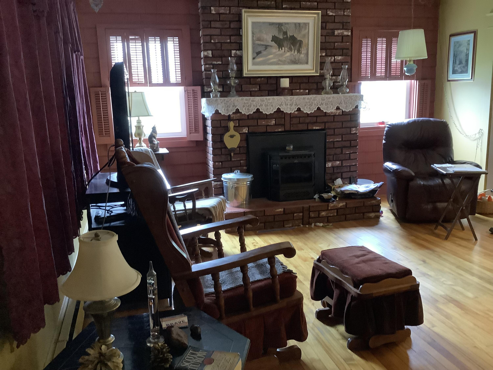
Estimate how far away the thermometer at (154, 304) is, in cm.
142.5
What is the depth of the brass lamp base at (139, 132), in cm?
473.3
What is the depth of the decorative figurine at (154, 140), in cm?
493.9
